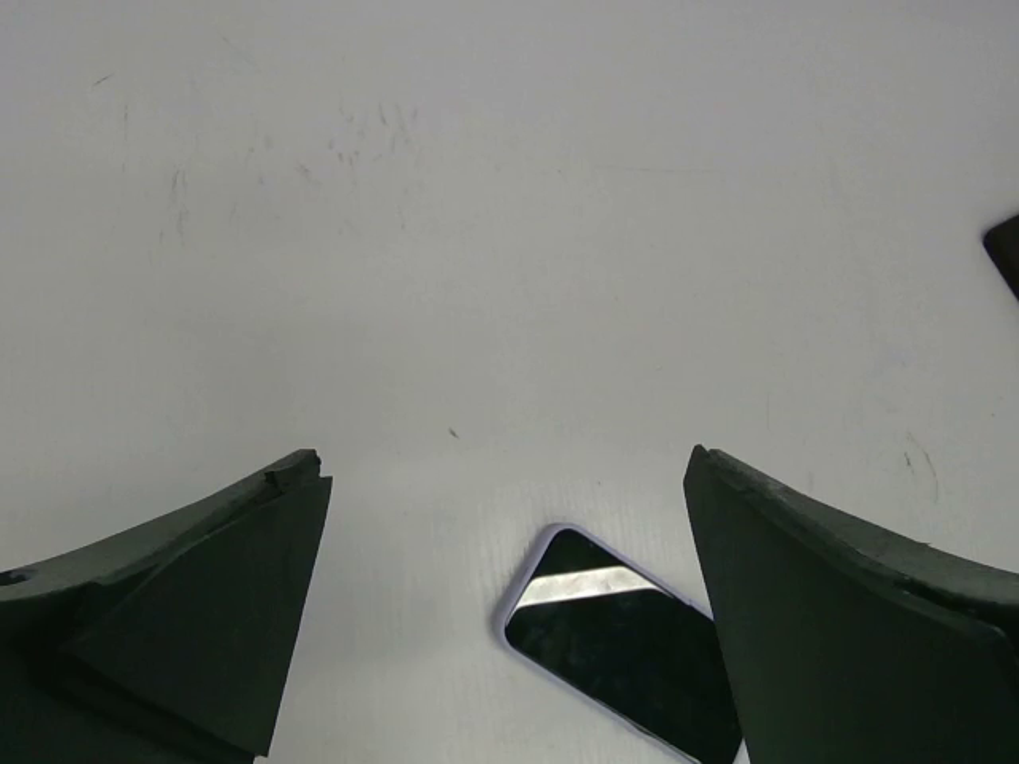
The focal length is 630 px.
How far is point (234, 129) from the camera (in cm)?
36.4
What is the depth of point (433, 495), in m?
0.334
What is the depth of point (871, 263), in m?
0.442
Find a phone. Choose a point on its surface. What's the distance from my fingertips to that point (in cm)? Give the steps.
Where the fingertips would meet: pixel (511, 463), depth ≈ 14.9 cm
Phone: pixel (593, 619), depth ≈ 33.4 cm
Ahead = object depth − fingertip depth = 33.4 − 14.9 = 18.5 cm
Right of the fingertips ≈ 4.4 cm
Down from the fingertips ≈ 10.6 cm
Distance = √(ahead² + right² + down²) = √(18.5² + 4.4² + 10.6²) = 21.8 cm
